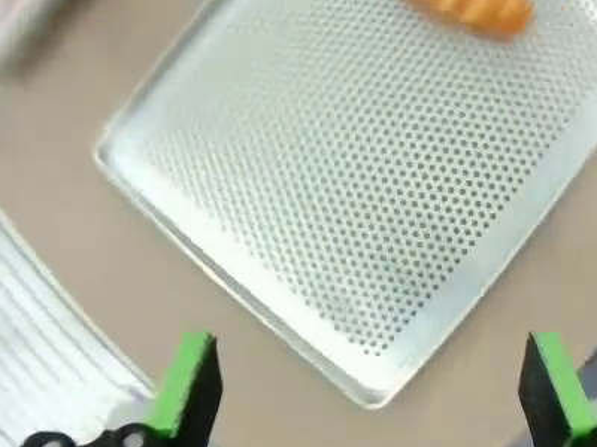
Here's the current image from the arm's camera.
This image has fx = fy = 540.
Pixel <554, 321> is at a depth of 359 millimeters.
Measured from the camera, pixel <433, 273> is 376 millimeters away.
Pixel <20, 124> is at a depth of 468 millimeters.
